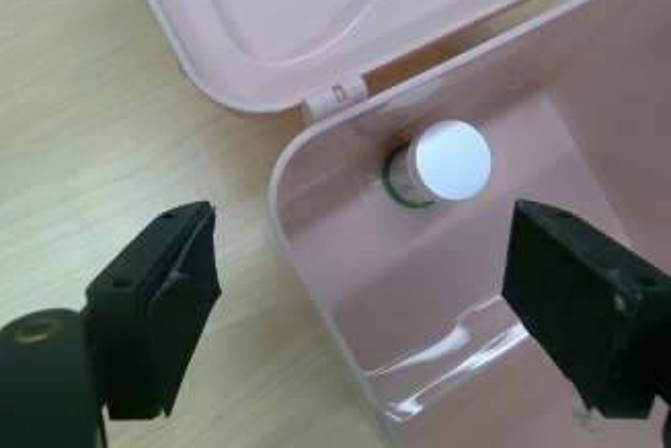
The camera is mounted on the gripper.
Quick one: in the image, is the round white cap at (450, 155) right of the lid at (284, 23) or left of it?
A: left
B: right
B
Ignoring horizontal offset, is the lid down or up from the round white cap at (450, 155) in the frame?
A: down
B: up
B
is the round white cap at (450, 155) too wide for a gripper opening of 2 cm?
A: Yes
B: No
A
